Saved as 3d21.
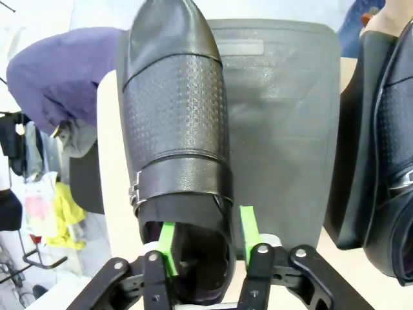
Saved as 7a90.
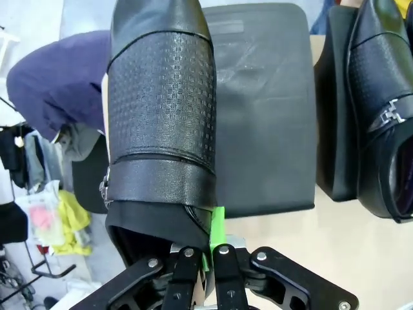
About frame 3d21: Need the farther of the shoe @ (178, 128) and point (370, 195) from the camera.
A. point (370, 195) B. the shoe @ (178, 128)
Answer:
A
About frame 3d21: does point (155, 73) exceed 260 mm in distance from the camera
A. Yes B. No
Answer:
B
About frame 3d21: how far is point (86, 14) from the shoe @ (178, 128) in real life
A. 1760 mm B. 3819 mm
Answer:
A
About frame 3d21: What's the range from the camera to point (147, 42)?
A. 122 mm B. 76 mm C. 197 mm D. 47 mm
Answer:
A
